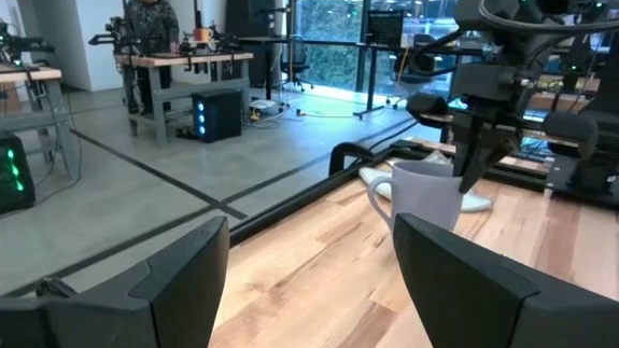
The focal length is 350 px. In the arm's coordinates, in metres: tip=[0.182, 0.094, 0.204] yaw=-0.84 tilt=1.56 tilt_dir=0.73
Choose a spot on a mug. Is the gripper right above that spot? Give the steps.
Mug: at (426, 196)
Where the gripper would land: below the picture
Error right in the picture ≈ 0.165 m
Error up in the picture ≈ 0.270 m
Picture right, in the arm's axes = (cos(yaw), sin(yaw)) = (cos(-0.84), sin(-0.84)) = (0.667, -0.745)
Picture up, in the arm's axes = (-sin(yaw), cos(yaw)) = (0.745, 0.667)
Move = error right * picture right + error up * picture up = 0.165 * (0.667, -0.745) + 0.270 * (0.745, 0.667) = (0.311, 0.057) m
Goal = tip + move = (0.182, 0.094) + (0.311, 0.057) = (0.493, 0.151) m
Length of the move = sqrt(0.311^2 + 0.057^2) = 0.316 m
Lined up (within 0.02 m)? 0.316 >= 0.02, so no
